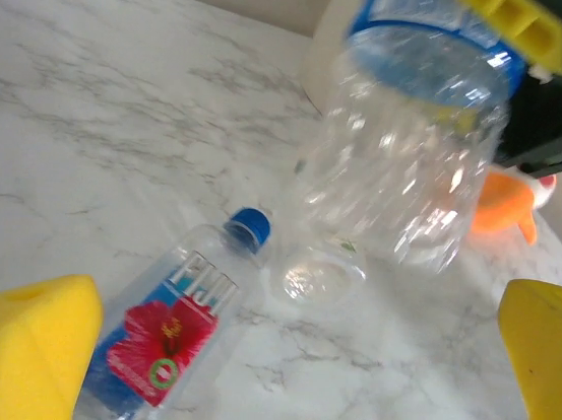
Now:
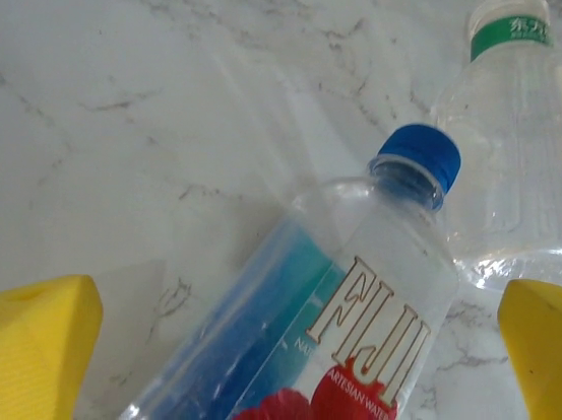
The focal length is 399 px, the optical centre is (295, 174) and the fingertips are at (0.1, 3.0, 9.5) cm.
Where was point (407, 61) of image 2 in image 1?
[256, 188]
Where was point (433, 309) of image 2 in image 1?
[238, 278]
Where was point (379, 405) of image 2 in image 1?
[207, 315]
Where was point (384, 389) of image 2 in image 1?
[210, 309]
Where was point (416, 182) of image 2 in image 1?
[243, 234]
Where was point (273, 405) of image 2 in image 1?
[150, 306]
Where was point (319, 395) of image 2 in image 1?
[175, 306]
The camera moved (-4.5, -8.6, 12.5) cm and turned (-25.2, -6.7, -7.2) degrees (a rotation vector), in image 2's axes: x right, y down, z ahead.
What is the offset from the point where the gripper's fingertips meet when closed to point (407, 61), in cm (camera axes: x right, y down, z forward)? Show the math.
In image 1: (256, 188)
Lens distortion: small
Without the rotation = (256, 188) rotated by (25.2, 6.7, 7.2) degrees = (312, 1)
Parallax in x = 312 - 407 = -95 px
Pixels from centre = 312 - 295 = 17 px
Depth = (focal length * move right - pixels from centre * move ahead) / parallax = (399 * (-4.5) - 17 * 12.5) / (-95) = (-1795.5 - 212.5) / (-95) = -2008 / (-95) = 21.1 cm
Right of the camera = (x - centre x) * depth / focal length = (407 - 295) * 21.1 / 399 = 5.9 cm
Down from the camera = (y - centre y) * depth / focal length = (61 - 174) * 21.1 / 399 = -6.0 cm
Offset = (right, down, depth) - fingertips = (5.9, -6.0, 21.1) - (0.1, 3.0, 9.5) = (5.8, -9.0, 11.6) cm
Would closing now pinch that exact spot? no
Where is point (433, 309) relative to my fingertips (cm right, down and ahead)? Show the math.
In image 1: (238, 278)
Lens distortion: small
Without the rotation = (238, 278) rotated by (25.2, 6.7, 7.2) degrees = (285, 95)
Parallax in y = 95 - 309 = -214 px
Pixels from centre = 95 - 174 = -79 px
Depth = (focal length * move down - pixels from centre * move ahead) / parallax = (399 * (-8.6) - (-79) * 12.5) / (-214) = (-3431.4 - (-987.5)) / (-214) = -2443.9 / (-214) = 11.4 cm
Right of the camera = (x - centre x) * depth / focal length = (433 - 295) * 11.4 / 399 = 3.9 cm
Down from the camera = (y - centre y) * depth / focal length = (309 - 174) * 11.4 / 399 = 3.9 cm
Offset = (right, down, depth) - fingertips = (3.9, 3.9, 11.4) - (0.1, 3.0, 9.5) = (3.8, 0.9, 1.9) cm
Would closing now pinch that exact spot? maybe
